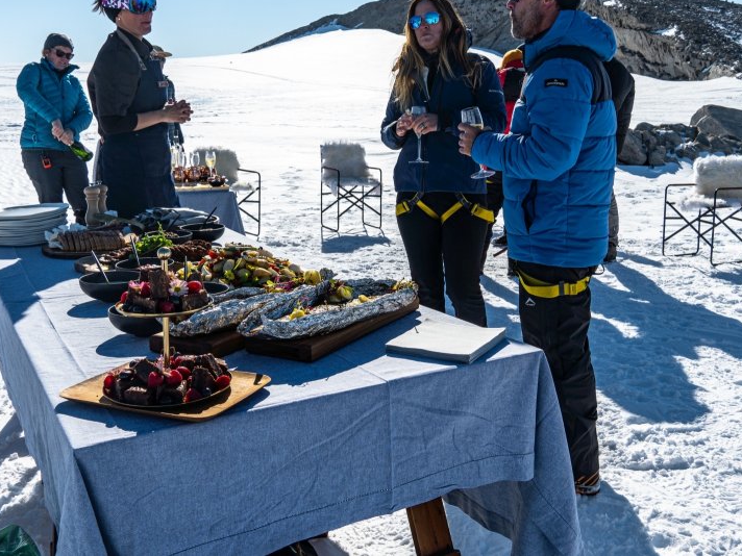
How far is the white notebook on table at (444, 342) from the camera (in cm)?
213.3
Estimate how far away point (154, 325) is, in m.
2.234
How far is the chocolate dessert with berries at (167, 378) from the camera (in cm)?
173.6
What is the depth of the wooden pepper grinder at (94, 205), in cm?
374.6
